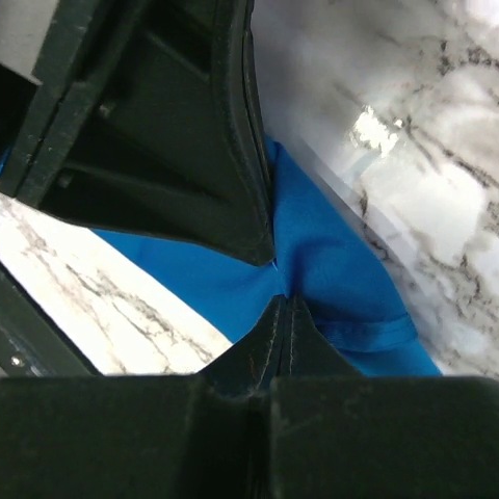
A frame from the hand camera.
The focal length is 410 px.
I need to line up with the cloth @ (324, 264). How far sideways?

Estimate: 0.013m to the right.

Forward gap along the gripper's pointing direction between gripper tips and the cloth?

0.006m more.

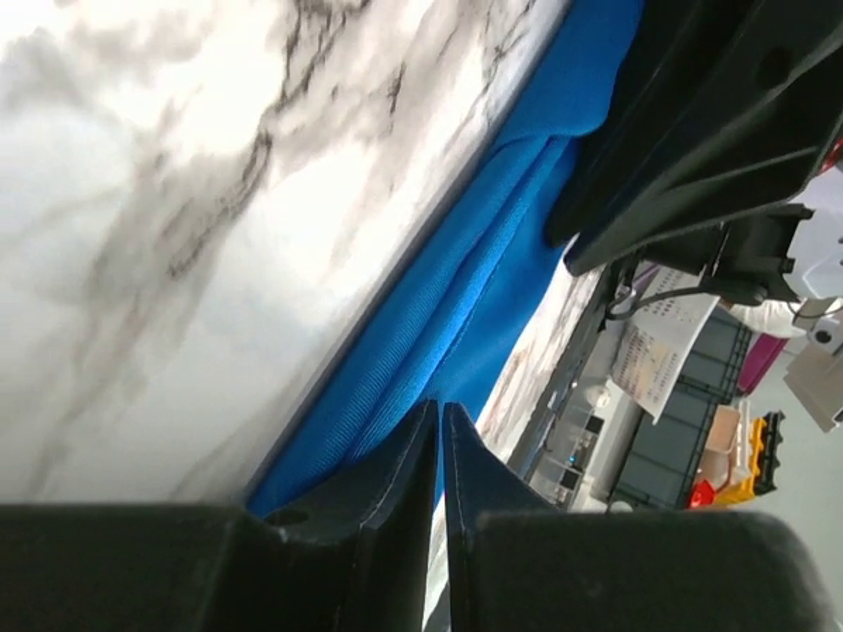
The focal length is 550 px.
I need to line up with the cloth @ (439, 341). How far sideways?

Estimate: 0.003m to the right.

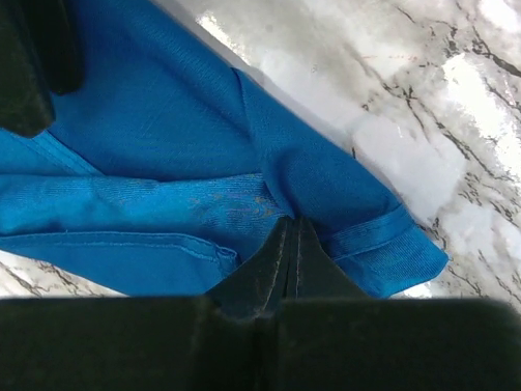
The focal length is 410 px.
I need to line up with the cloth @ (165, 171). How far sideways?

Estimate: 0.049m to the left.

